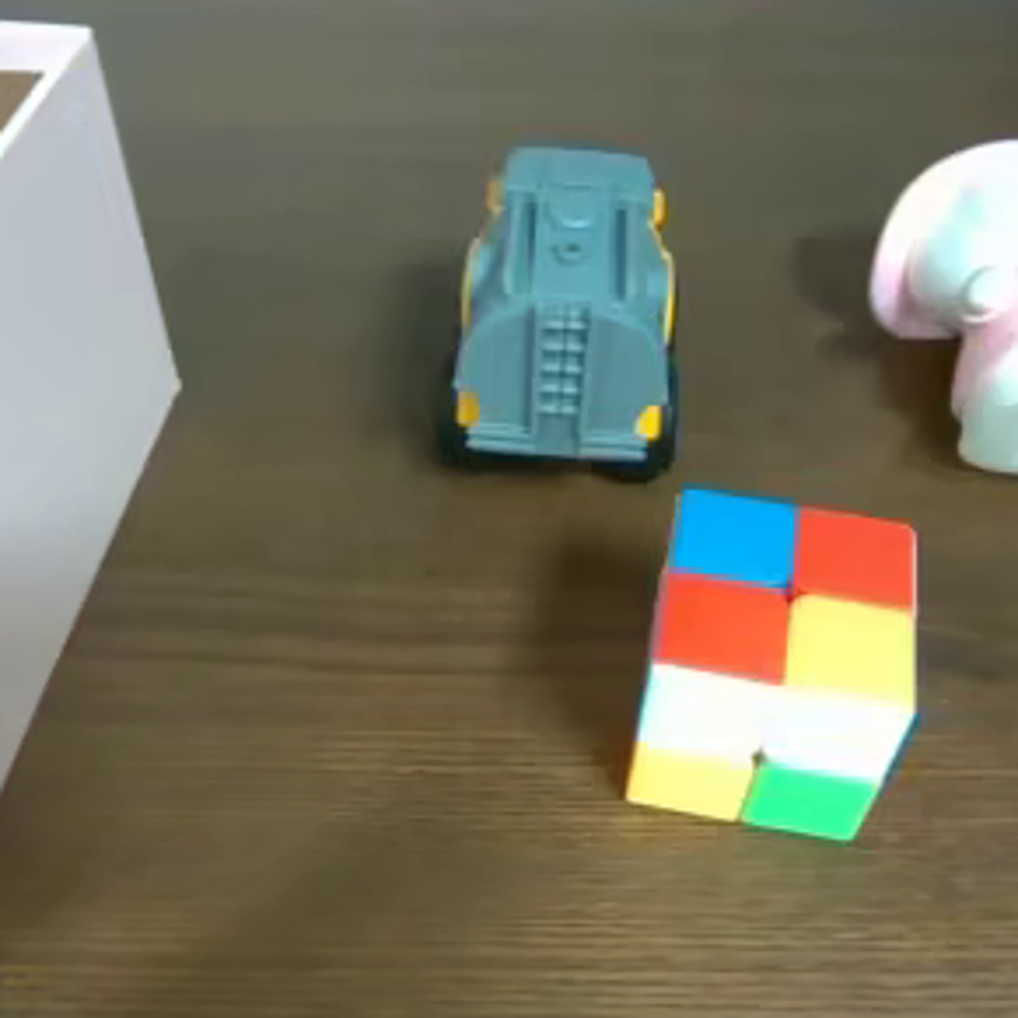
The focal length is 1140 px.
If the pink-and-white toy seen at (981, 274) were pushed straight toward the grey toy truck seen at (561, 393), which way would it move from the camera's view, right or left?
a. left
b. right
a.
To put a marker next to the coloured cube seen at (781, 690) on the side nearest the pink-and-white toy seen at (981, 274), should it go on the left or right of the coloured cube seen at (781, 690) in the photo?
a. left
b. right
b.
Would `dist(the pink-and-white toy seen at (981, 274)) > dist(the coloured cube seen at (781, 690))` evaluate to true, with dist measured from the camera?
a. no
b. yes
b.
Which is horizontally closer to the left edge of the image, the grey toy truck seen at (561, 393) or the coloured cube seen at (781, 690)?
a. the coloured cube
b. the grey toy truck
b.
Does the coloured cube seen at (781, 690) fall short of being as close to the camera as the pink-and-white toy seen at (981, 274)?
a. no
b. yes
a.
